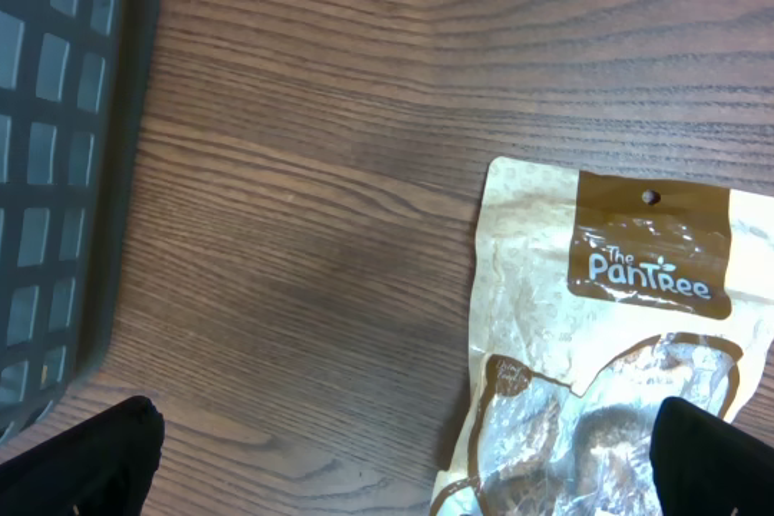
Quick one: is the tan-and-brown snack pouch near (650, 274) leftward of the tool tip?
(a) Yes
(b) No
(b)
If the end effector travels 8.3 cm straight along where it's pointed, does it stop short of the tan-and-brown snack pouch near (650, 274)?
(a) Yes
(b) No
(a)
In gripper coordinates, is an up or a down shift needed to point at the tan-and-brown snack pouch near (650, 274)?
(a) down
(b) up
(a)
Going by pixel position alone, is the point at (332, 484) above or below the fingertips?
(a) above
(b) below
(b)
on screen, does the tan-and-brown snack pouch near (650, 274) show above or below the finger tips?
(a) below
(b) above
(b)
